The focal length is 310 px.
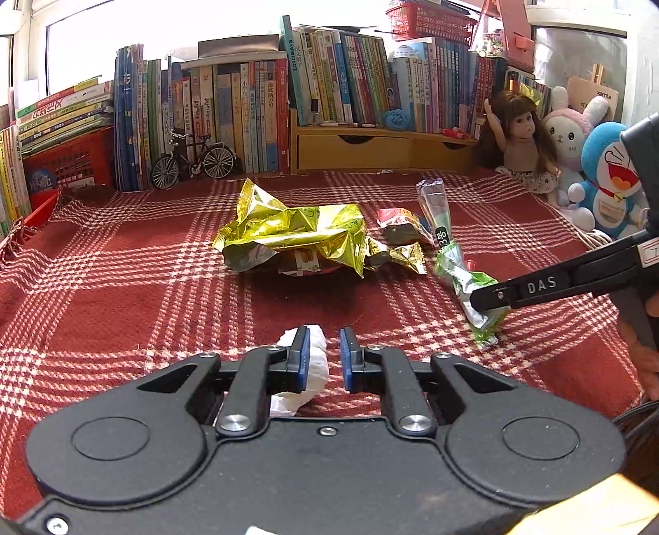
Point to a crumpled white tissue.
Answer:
[315,364]

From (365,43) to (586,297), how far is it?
2.009 feet

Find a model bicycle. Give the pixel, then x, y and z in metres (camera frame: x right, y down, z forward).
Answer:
(194, 161), at (-0.257, -0.190, 0.534)

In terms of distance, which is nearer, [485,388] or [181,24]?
[485,388]

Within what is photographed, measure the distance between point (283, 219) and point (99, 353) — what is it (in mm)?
219

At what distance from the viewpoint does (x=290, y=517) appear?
35 millimetres

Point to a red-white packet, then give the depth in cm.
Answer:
(398,224), 33.1 cm

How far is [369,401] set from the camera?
0.18 metres

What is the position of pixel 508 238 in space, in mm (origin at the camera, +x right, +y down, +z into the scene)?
(253, -28, 375)

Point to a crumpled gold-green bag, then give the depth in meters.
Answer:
[288, 235], 0.255 meters

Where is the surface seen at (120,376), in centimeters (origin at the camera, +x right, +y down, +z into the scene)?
(-14.7, 8.4, 17.1)

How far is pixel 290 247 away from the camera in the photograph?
0.833ft

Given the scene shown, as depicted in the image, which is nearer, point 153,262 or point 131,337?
point 131,337

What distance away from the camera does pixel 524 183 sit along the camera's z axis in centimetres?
57.9

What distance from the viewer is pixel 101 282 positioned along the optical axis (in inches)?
10.09

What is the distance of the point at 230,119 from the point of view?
537mm

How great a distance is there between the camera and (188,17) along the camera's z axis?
0.51 m

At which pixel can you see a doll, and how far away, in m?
[523, 136], 0.521 m

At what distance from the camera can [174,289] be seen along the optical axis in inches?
10.24

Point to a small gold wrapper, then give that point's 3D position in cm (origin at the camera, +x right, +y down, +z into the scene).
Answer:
[402, 255], at (7.3, -0.3, 29.4)

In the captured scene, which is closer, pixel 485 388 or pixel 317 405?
pixel 485 388

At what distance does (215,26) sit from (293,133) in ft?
1.23

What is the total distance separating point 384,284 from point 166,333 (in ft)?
0.65
